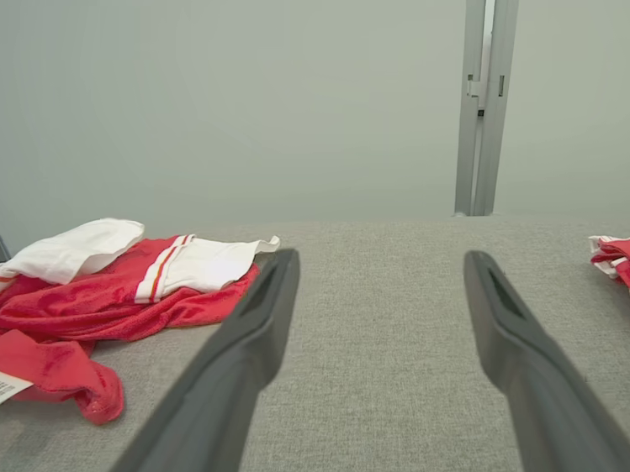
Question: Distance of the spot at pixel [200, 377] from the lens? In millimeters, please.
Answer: 71 mm.

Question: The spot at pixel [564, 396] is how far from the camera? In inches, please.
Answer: 2.5 in.

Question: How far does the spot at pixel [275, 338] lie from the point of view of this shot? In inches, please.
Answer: 3.4 in.

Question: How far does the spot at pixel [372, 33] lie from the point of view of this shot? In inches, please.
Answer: 27.1 in.

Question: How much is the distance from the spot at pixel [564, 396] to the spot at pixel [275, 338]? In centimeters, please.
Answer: 5.5 cm.

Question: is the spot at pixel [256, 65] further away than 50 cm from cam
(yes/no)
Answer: Yes.

